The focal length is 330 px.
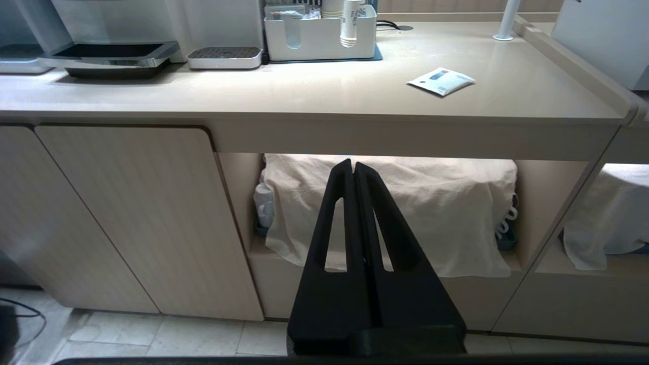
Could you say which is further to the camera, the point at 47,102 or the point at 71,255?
the point at 71,255

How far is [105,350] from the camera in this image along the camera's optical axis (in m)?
1.205

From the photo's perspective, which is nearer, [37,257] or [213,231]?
[213,231]

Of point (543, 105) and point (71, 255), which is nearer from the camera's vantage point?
point (543, 105)

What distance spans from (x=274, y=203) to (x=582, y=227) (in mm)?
909

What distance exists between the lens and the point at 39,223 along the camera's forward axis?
96.9 centimetres

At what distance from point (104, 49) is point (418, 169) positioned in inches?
35.56

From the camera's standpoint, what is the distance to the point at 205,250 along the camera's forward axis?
0.967 metres

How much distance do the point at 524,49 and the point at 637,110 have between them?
0.389 m

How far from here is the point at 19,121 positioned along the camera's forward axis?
739 millimetres

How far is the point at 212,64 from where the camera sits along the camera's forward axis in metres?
0.842

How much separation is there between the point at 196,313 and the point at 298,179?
2.240 feet

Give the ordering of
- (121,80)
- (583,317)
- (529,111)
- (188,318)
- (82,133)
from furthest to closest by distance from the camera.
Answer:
(188,318) → (583,317) → (121,80) → (82,133) → (529,111)

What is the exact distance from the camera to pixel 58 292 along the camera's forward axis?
1.245 m

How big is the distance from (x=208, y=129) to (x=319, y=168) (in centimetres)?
38.2

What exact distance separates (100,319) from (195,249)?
71.4 centimetres

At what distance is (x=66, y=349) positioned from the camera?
1.230 meters

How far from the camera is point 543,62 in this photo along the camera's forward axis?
2.716 ft

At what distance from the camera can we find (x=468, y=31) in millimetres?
1050

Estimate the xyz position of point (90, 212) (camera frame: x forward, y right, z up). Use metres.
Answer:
(0.910, -0.651, -0.076)

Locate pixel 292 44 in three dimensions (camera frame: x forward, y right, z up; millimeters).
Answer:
(847, -82, 365)

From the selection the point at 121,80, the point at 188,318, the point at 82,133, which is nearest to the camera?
the point at 82,133

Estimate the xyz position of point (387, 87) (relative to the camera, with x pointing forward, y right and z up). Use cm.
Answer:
(73.9, 14.2, 22.1)
